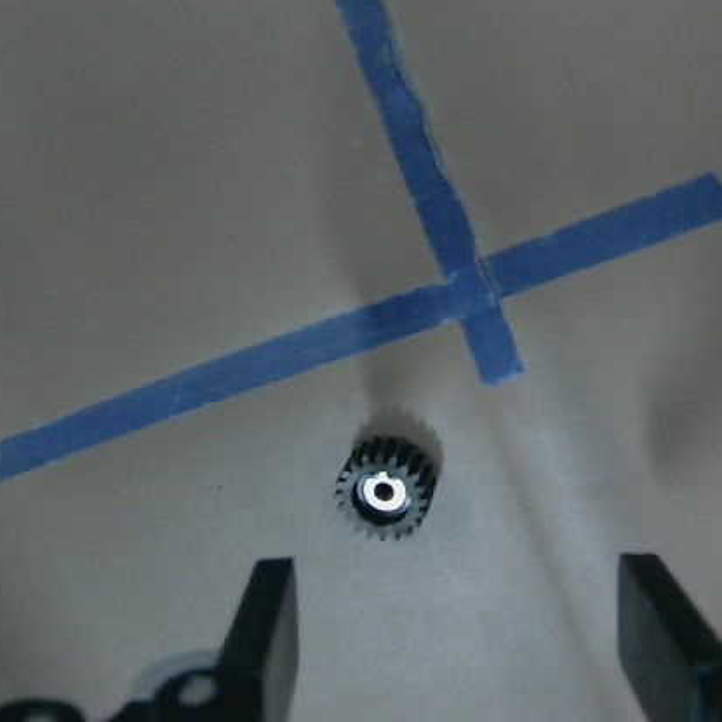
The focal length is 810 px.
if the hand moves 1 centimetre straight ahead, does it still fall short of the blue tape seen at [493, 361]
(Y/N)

Y.

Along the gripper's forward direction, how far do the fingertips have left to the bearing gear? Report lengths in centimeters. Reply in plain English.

Still 3.0 centimetres.

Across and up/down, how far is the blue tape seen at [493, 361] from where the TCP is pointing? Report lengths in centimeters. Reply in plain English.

That's 1.0 centimetres to the right and 4.4 centimetres up.

